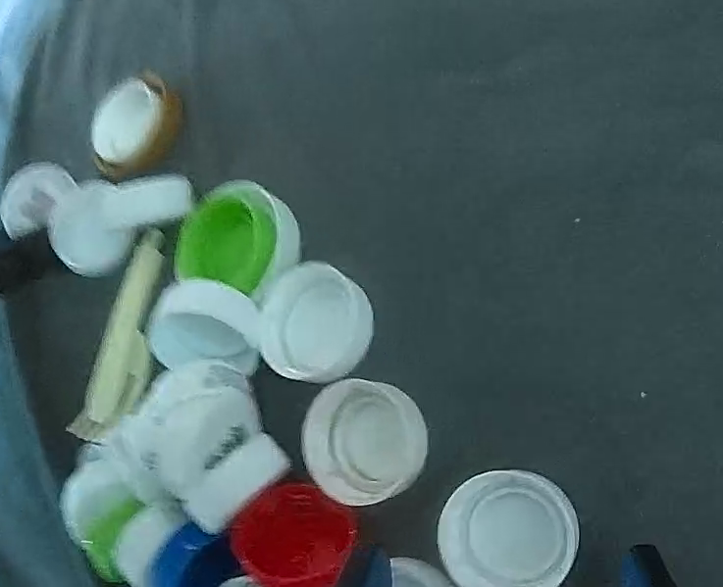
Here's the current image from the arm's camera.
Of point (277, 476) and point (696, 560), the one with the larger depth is point (277, 476).
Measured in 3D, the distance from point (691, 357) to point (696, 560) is 0.046 metres.
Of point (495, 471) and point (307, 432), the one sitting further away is point (307, 432).
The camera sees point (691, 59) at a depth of 0.130 metres.
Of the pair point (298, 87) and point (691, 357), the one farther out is point (298, 87).
